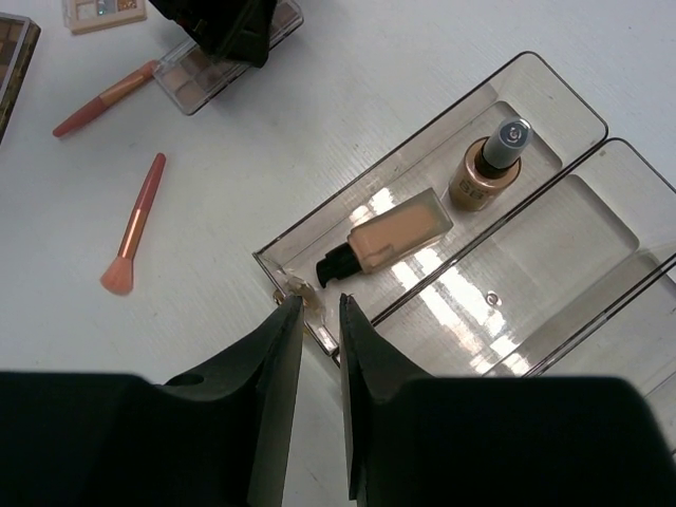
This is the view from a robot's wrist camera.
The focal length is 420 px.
Given the brown eyeshadow palette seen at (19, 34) and the tan bottle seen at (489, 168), which one is closer to the end-effector's fingertips? Answer in JSON.

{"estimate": "tan bottle"}

If the robot picked up the brown eyeshadow palette, would it need to carry it left or right to reach the dark cap seen at (339, 264)? Answer in JSON.

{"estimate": "right"}

can you tell me if the dark cap seen at (339, 264) is down or up from the brown eyeshadow palette in the picture? Answer in JSON.

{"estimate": "down"}

